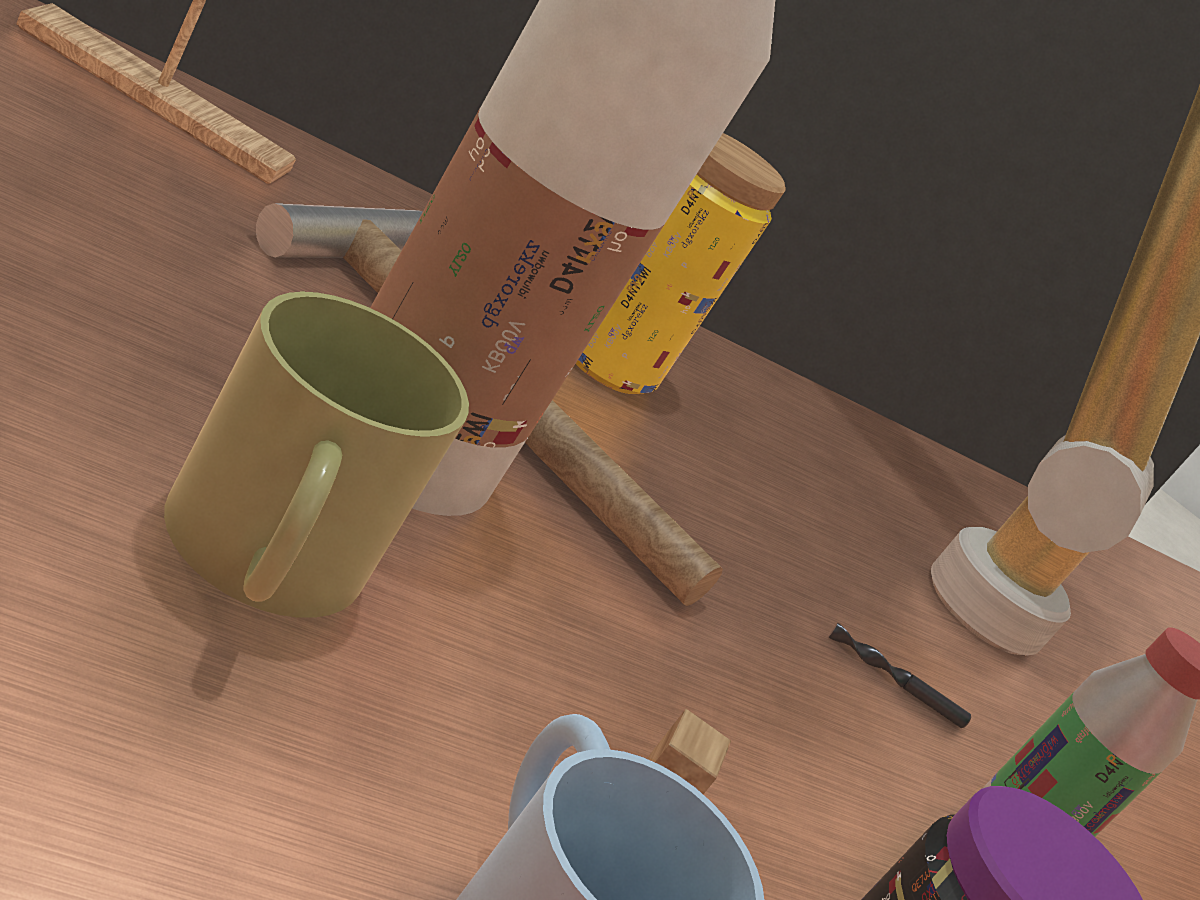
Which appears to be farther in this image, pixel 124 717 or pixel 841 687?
pixel 841 687

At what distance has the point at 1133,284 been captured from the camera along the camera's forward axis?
2.533 feet

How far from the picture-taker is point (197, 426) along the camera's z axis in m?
0.591

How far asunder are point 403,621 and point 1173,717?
32.8 centimetres

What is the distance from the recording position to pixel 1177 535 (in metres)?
3.445

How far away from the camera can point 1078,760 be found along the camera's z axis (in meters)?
0.633

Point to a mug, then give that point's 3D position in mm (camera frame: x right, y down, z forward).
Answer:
(320, 443), at (-93, -2, 485)

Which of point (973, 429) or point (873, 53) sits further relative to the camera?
point (973, 429)

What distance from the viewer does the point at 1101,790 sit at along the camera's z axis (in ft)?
2.075

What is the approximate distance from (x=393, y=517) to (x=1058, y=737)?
31.8 cm

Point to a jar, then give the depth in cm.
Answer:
(684, 269), 78.8 cm

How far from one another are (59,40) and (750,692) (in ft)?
1.667

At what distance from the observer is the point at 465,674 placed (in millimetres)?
556

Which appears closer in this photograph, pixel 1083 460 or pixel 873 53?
pixel 1083 460

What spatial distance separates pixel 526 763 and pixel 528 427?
19.1cm

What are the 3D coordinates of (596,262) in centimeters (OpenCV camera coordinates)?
(-0.1, -7.4, 57.5)

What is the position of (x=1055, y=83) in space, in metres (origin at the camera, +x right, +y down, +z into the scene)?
(0.373, -0.300, 1.195)

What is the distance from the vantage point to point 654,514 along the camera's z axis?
0.685m

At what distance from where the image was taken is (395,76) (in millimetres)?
1145
